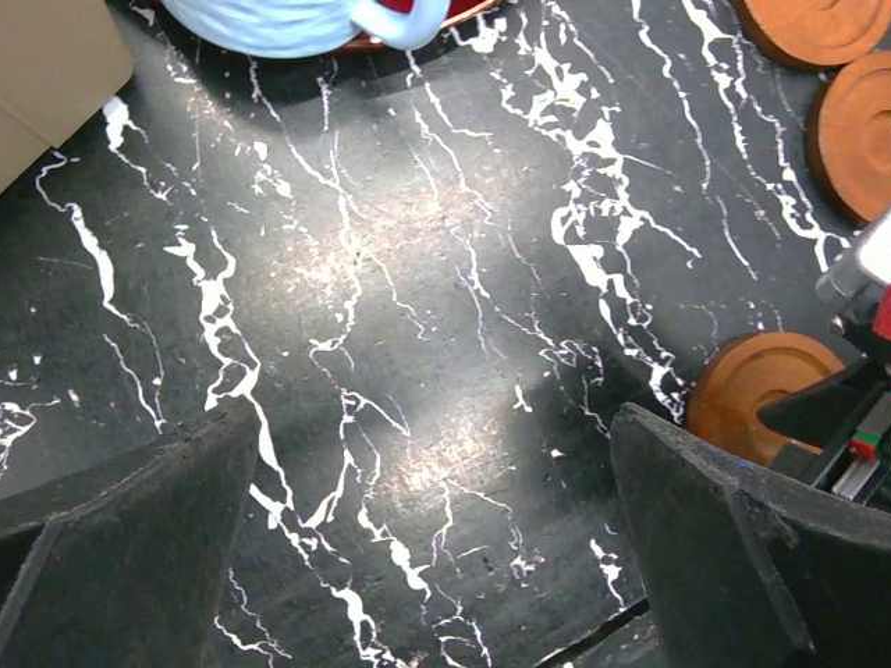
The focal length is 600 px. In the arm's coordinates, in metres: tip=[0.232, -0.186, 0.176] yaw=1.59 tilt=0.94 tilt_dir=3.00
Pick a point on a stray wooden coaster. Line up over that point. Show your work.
Stray wooden coaster: pixel (810, 34)
Spot straight below the gripper: (368, 390)
Gap right in the image ~ 0.258 m
Gap up in the image ~ 0.210 m
Image right, in the arm's axes = (cos(yaw), sin(yaw)) = (cos(1.59), sin(1.59)) = (-0.019, 1.000)
Image up, in the arm's axes = (-sin(yaw), cos(yaw)) = (-1.000, -0.019)
Move = gap right * image right + gap up * image up = 0.258 * (-0.019, 1.000) + 0.210 * (-1.000, -0.019) = (-0.215, 0.254) m
New position = tip + move = (0.232, -0.186) + (-0.215, 0.254) = (0.017, 0.068) m
Length of the move = sqrt((-0.215)**2 + 0.254**2) = 0.333 m
Lined up before the move (within 0.02 m)? 0.333 >= 0.02, so no
